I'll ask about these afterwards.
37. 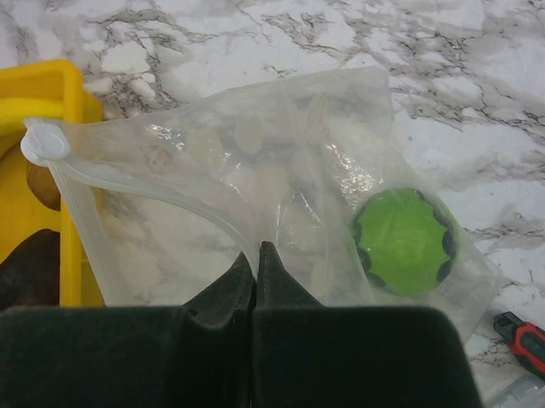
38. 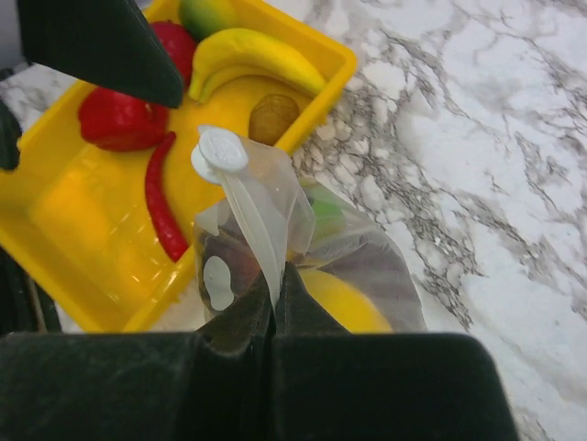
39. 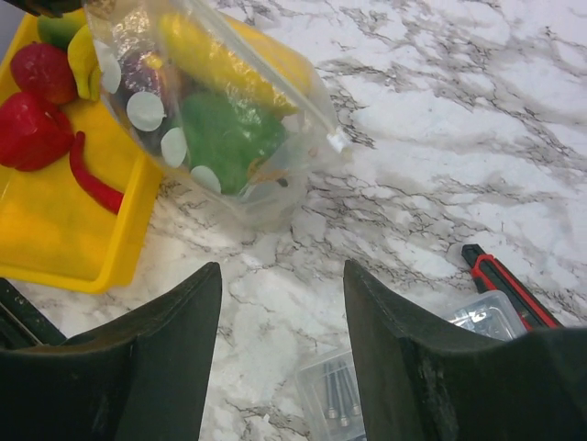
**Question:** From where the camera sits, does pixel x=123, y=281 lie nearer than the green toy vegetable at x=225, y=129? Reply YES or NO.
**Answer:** NO

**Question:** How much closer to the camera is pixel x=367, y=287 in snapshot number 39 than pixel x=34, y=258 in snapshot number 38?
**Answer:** 24.5 centimeters

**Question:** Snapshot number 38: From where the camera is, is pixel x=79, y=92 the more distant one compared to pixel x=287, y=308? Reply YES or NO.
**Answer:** YES

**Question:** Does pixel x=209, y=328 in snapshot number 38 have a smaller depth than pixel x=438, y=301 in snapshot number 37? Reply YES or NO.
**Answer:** YES

